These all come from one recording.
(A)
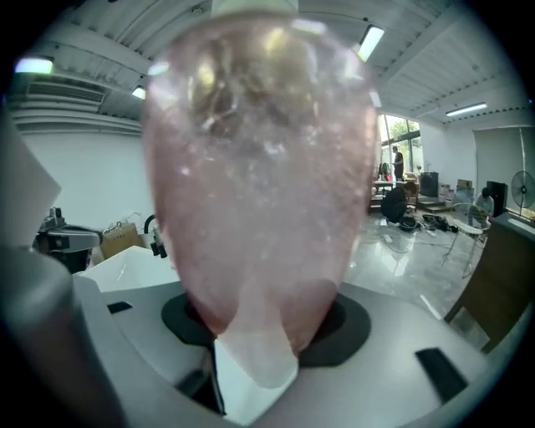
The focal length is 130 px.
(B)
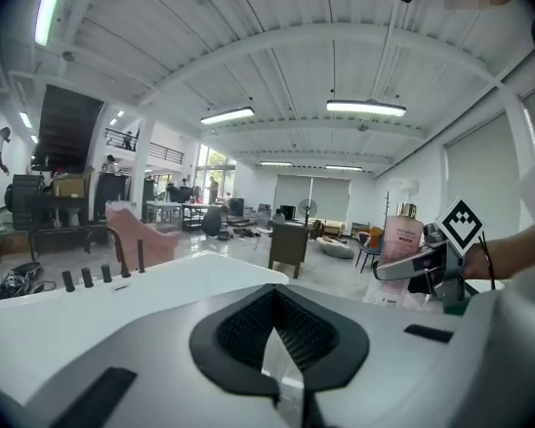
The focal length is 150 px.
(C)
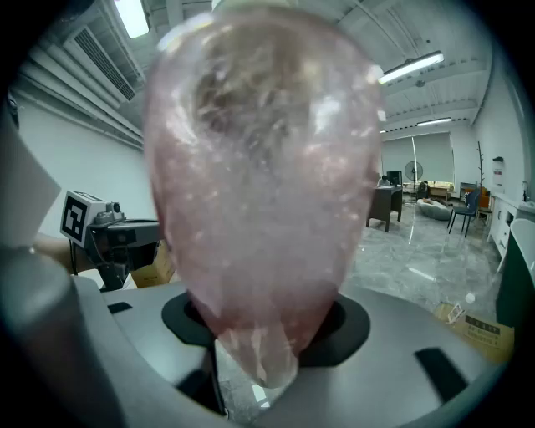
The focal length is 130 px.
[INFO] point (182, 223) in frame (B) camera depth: 404 centimetres
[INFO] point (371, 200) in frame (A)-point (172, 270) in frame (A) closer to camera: point (172, 270) in frame (A)
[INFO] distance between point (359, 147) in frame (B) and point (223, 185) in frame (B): 498 centimetres
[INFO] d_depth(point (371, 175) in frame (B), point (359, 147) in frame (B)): 96 centimetres
